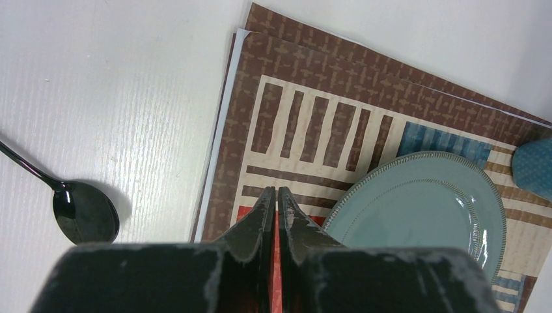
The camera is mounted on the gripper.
Please report the distance between the lens and point 524,43. Round it.
~0.28 meters
At what distance from the camera does point 222,178 appear? Round it.
~0.23 meters
the camera and point 525,290 more than 0.1 meters apart?
yep
What is the depth separation between point 191,217 and point 524,152, the farther of the two? Round it.
~0.06 meters
Give the depth of point 295,100 relative to the camera. Round it.
~0.23 meters
